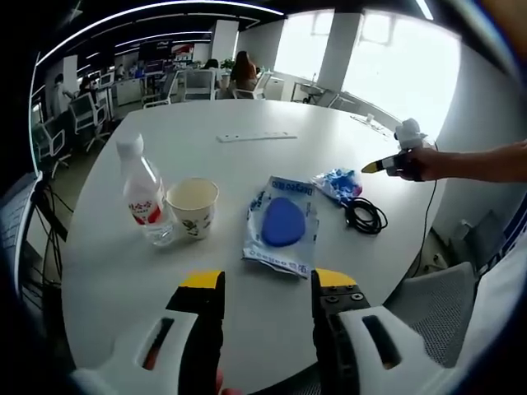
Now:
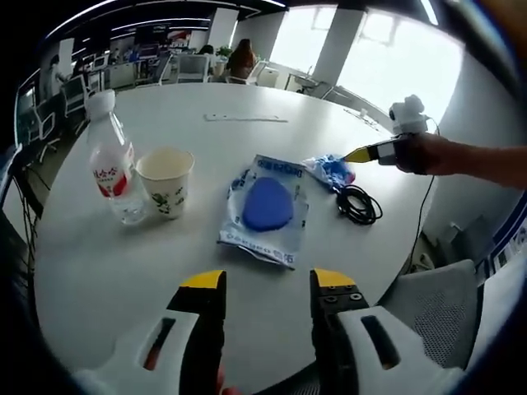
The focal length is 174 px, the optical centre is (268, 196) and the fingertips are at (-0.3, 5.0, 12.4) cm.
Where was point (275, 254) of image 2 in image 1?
[290, 265]
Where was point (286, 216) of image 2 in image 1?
[300, 231]
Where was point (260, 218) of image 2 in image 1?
[277, 235]
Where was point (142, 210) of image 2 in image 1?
[171, 232]
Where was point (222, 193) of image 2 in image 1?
[242, 214]
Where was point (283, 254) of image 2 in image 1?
[298, 265]
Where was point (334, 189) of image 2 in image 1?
[342, 204]
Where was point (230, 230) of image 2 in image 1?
[252, 247]
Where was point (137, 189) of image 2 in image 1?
[168, 216]
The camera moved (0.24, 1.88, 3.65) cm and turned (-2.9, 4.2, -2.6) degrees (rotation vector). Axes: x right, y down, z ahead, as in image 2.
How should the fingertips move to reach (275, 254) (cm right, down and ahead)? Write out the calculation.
Same point in image 1: (290, 265)
Lens distortion: small
Without the rotation = (290, 265) rotated by (2.9, -4.2, 2.6) degrees = (274, 255)
Disparity in x = 274 − 275 = -1 px, too small to triangulate
Estimated depth ≈ 20.4 cm
Right of the camera ≈ 0.9 cm
Down from the camera ≈ 7.1 cm
Offset = (right, down, depth) − fingertips = (0.9, 7.1, 20.4) − (-0.3, 5.0, 12.4) = (1.2, 2.1, 8.0) cm
Would closing now pinch that exact spot? no
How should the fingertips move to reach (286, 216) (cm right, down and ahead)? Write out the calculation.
Same point in image 1: (300, 231)
Lens distortion: small
Without the rotation = (300, 231) rotated by (2.9, -4.2, 2.6) degrees = (285, 223)
Disparity in y = 223 − 216 = 7 px, too small to triangulate
Estimated depth ≈ 26.2 cm
Right of the camera = (x − centre x) × depth / focal length = (286 − 268) × 26.2 / 174 = 2.7 cm
Down from the camera = (y − centre y) × depth / focal length = (216 − 196) × 26.2 / 174 = 3.0 cm
Offset = (right, down, depth) − fingertips = (2.7, 3.0, 26.2) − (-0.3, 5.0, 12.4) = (3.0, -2.0, 13.8) cm
Would closing now pinch that exact spot? no
